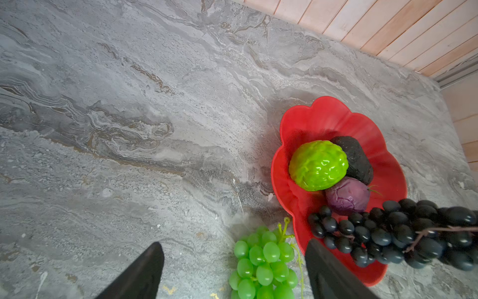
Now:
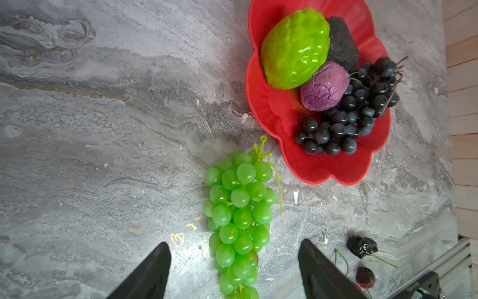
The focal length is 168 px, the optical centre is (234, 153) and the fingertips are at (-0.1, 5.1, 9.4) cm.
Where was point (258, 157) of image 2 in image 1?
[281, 237]
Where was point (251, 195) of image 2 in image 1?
[275, 274]
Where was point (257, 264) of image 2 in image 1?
out of view
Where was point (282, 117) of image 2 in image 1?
[299, 198]
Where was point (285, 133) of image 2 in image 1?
[300, 212]
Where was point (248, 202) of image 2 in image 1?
[271, 282]
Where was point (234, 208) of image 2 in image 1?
[257, 285]
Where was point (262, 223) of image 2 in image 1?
out of view
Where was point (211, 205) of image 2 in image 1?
[237, 278]
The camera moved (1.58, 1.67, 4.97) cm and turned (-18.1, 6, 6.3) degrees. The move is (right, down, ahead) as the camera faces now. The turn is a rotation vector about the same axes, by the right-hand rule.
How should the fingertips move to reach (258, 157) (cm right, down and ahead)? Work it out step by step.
Match in image 1: (281, 237)
Lens distortion: small, but non-square pixels can throw off triangulation
Depth: about 17.6 cm
Right of the camera = (x - centre x) * depth / focal length = (258 - 234) * 17.6 / 168 = 2.5 cm
Down from the camera = (y - centre y) * depth / focal length = (157 - 153) * 17.6 / 168 = 0.4 cm
From the fingertips = (right, down, depth) - fingertips = (2.5, 0.4, 17.6) - (-0.1, 5.1, 9.4) = (2.6, -4.7, 8.2) cm
Between the fingers? no
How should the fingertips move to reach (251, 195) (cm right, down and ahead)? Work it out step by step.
Match in image 1: (275, 274)
Lens distortion: small
Corrected for the turn = (275, 274) rotated by (18.1, -6, -6.3) degrees = (260, 202)
Disparity in x = 260 - 251 = 9 px, too small to triangulate
Depth: about 16.1 cm
Right of the camera: about 1.7 cm
Down from the camera: about 3.7 cm
From the fingertips = (right, down, depth) - fingertips = (1.7, 3.7, 16.1) - (-0.1, 5.1, 9.4) = (1.8, -1.4, 6.7) cm
Between the fingers? no
